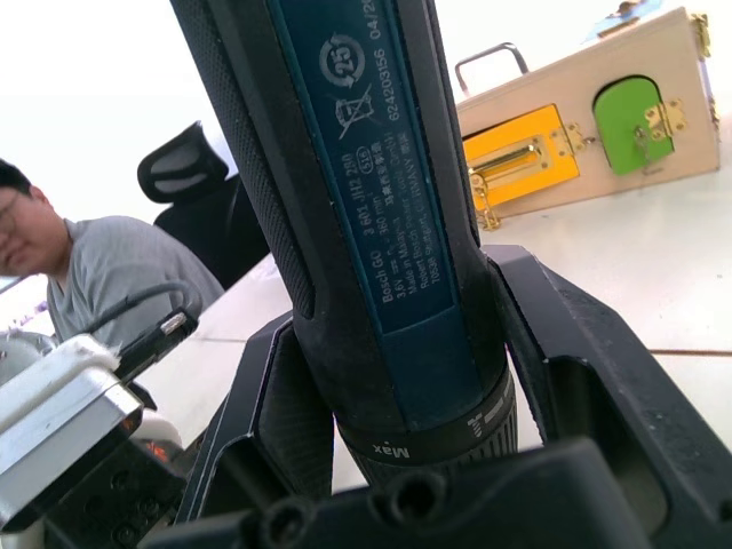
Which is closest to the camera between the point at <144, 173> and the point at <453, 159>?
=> the point at <453, 159>
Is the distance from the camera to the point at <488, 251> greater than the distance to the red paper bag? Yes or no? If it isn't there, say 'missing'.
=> missing
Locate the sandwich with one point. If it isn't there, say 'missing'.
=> missing
